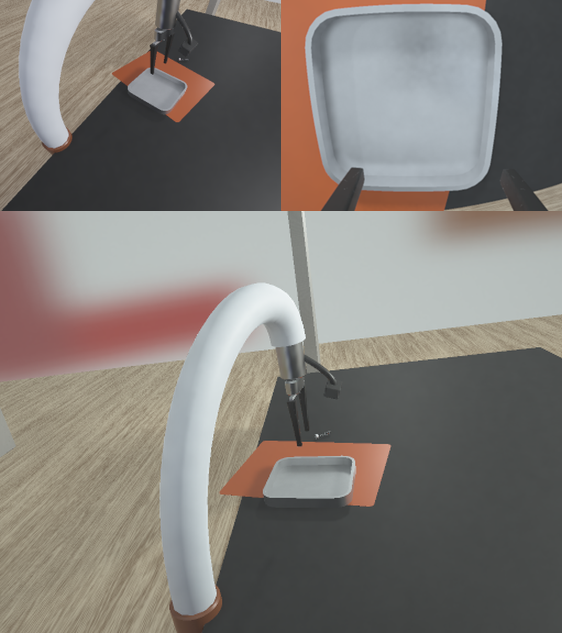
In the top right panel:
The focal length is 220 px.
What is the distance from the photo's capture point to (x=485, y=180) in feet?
0.96

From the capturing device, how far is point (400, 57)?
0.24 meters

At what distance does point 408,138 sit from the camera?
10.46 inches

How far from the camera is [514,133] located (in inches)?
10.63

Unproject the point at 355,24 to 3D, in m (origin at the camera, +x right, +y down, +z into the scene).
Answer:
(-0.071, -0.088, 0.223)

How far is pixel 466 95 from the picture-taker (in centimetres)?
25.0

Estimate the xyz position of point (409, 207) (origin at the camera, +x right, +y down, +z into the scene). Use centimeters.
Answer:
(-1.8, 14.9, 30.5)

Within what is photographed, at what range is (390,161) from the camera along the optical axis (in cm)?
27.6

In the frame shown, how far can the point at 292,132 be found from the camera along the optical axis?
0.873 ft

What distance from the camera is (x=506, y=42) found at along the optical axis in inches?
9.23

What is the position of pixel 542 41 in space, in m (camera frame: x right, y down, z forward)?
(0.146, -0.076, 0.233)

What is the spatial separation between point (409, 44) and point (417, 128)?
3.82 inches

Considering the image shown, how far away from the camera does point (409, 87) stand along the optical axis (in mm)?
246
